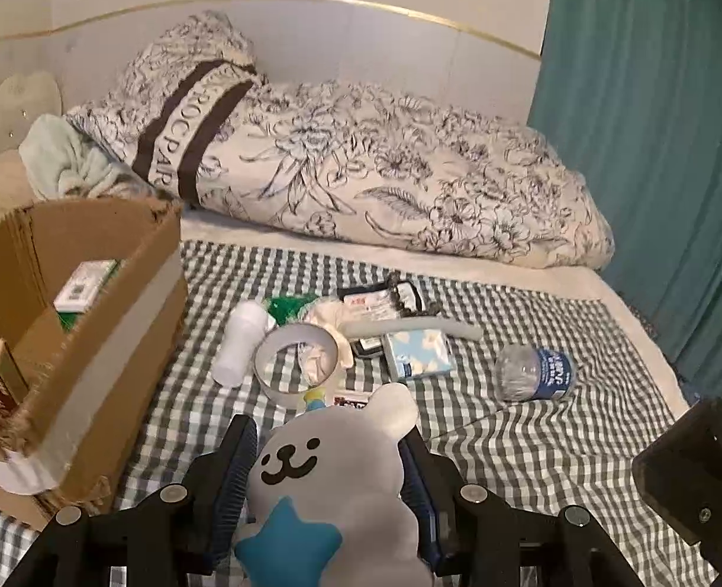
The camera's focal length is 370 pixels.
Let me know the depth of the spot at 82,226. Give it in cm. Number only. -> 29.7
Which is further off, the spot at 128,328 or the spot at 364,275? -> spot at 364,275
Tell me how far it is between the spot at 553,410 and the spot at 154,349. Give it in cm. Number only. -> 40.4
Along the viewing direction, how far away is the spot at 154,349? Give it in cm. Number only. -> 25.9
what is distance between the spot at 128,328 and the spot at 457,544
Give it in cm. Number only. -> 23.4
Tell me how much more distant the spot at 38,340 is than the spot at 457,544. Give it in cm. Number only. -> 22.9
